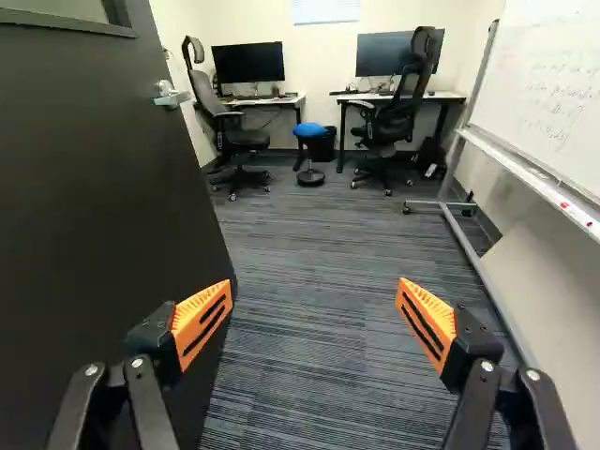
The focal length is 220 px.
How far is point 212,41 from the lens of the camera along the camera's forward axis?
8.365 ft

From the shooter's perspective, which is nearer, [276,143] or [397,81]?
[397,81]

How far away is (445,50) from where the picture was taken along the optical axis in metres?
2.269

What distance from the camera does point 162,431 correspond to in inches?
3.02

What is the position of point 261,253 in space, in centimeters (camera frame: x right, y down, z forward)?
(-33.7, 12.5, 158.1)

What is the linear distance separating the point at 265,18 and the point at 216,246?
274.9cm

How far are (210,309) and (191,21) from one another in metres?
3.383

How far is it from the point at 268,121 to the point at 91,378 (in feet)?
11.105

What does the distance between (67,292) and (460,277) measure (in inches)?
64.41

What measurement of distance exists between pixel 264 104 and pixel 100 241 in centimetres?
235.0

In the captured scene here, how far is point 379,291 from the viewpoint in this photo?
1.279 meters

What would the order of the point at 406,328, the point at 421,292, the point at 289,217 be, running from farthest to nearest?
the point at 289,217 > the point at 406,328 > the point at 421,292

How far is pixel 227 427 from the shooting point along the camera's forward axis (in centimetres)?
81.7

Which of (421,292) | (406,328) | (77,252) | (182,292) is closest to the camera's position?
(421,292)

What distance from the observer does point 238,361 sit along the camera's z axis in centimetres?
100.6

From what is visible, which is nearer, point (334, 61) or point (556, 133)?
point (556, 133)

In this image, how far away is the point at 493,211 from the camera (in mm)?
1582

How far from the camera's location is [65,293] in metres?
0.333

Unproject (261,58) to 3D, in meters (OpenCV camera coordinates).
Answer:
(-0.507, -1.887, 2.358)

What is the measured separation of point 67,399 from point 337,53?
10.374 feet

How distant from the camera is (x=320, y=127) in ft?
6.830

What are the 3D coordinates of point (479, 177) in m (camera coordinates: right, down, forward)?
(1.381, -0.472, 1.796)

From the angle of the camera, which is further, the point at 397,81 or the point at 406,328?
the point at 397,81
